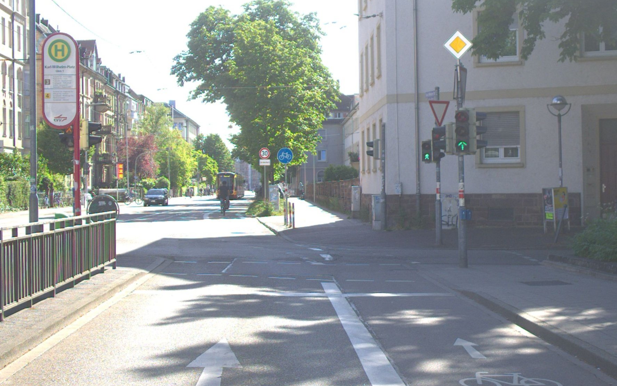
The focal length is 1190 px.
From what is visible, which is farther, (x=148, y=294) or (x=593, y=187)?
(x=593, y=187)

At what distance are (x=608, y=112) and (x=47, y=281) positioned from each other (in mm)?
23898

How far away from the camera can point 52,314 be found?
13.5 m

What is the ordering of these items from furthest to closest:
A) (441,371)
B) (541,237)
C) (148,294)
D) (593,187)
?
(593,187), (541,237), (148,294), (441,371)

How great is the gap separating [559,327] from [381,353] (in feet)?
7.94

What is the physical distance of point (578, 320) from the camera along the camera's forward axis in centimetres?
1304

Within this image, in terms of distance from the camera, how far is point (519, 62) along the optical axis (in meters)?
35.4

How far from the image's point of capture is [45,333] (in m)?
11.7

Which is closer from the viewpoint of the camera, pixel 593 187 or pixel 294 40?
pixel 593 187

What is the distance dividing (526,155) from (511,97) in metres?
1.80

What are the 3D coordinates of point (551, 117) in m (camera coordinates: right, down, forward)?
(7.11, -2.20, 34.90)

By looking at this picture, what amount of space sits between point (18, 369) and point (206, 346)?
6.85 ft

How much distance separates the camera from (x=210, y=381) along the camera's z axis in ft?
31.0

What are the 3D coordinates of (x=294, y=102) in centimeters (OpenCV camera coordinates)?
(-73, -480, 6384)

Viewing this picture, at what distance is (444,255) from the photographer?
88.7 feet

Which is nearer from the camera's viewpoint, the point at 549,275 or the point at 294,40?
the point at 549,275

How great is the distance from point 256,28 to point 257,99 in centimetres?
469

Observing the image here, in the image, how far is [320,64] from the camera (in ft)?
255

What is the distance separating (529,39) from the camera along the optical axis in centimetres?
3521

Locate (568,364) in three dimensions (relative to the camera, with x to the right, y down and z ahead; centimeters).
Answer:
(229, 150, 1052)

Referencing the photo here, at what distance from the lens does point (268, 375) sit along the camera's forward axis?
977 cm

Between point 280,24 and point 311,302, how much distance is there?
51.4 meters

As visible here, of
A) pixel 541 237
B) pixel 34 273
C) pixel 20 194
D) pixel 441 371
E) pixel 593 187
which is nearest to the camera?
pixel 441 371
